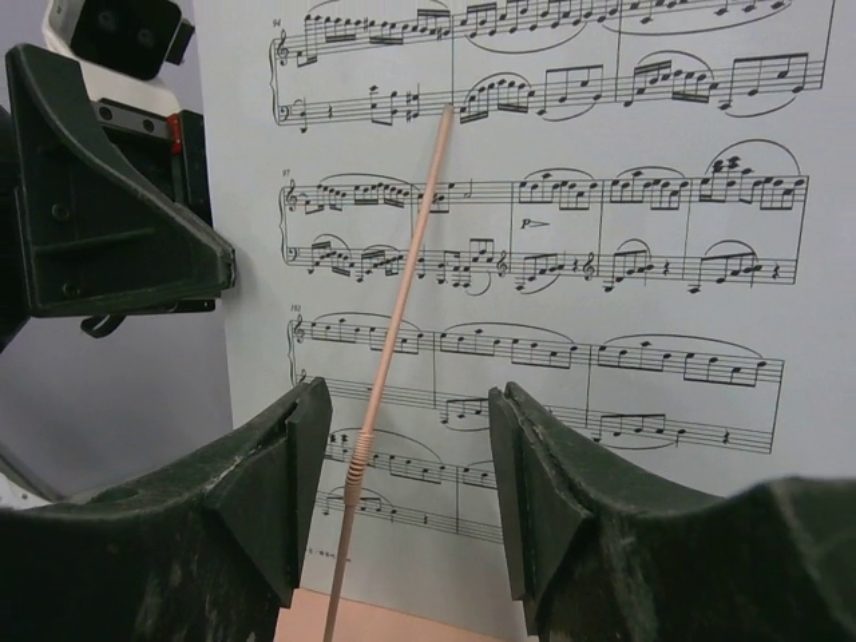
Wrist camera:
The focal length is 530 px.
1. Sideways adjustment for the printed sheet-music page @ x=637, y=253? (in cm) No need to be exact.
To be in line with the printed sheet-music page @ x=637, y=253, the fingertips should slide 6 cm right.
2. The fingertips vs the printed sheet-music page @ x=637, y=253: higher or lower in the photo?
In the photo, the fingertips appear lower than the printed sheet-music page @ x=637, y=253.
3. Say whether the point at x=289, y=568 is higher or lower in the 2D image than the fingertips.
In the 2D image, the point at x=289, y=568 appears lower than the fingertips.
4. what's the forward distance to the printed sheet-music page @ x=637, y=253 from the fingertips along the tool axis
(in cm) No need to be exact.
The forward offset of the printed sheet-music page @ x=637, y=253 from the gripper's fingertips along the tool axis is 3 cm.
